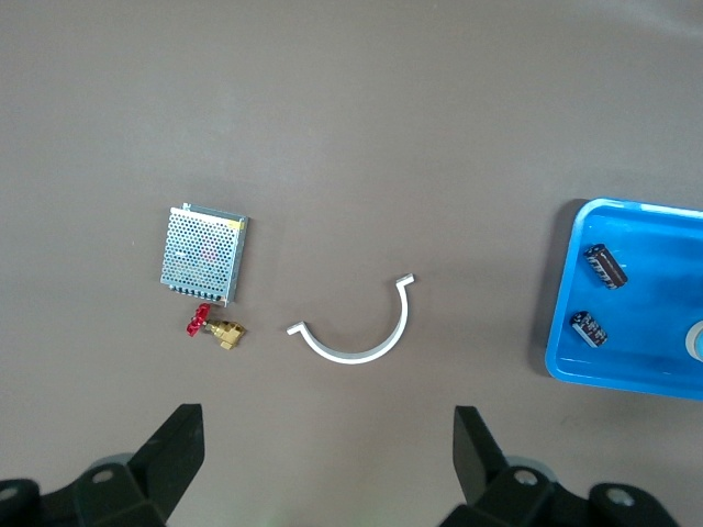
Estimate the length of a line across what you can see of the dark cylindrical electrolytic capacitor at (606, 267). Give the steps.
Real span ≈ 6.6 cm
Edges: (592, 247), (619, 286)
Span in the image = sqrt((619 - 592)^2 + (286 - 247)^2) = 47 px
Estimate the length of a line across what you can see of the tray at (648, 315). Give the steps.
Real span ≈ 26.2 cm
Edges: (622, 389), (647, 204)
Span in the image = sqrt((647 - 622)^2 + (389 - 204)^2) = 187 px
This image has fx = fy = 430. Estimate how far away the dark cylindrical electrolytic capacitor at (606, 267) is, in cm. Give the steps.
Depth = focal length * real span / span in the image = 430 * 6.6 / 47 = 60.4 cm
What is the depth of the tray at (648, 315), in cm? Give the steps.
Depth = focal length * real span / span in the image = 430 * 26.2 / 187 = 60.2 cm
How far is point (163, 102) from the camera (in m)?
0.60
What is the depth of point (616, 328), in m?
0.62
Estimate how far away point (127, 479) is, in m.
0.10
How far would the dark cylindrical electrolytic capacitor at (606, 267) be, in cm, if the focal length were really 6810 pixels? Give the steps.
Depth = focal length * real span / span in the image = 6810 * 6.6 / 47 = 956.3 cm
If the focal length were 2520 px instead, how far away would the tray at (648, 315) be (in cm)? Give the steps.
Depth = focal length * real span / span in the image = 2520 * 26.2 / 187 = 353.1 cm
